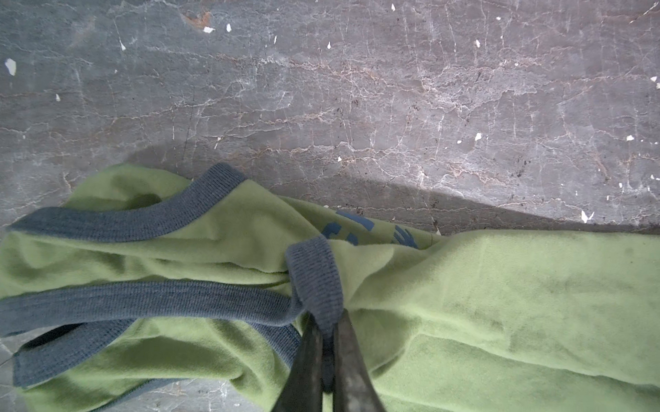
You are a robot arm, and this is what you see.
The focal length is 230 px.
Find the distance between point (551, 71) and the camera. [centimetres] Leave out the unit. 19.0
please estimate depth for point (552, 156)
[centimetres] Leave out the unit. 18.9
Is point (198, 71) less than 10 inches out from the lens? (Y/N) Y
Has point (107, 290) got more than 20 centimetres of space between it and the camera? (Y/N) N
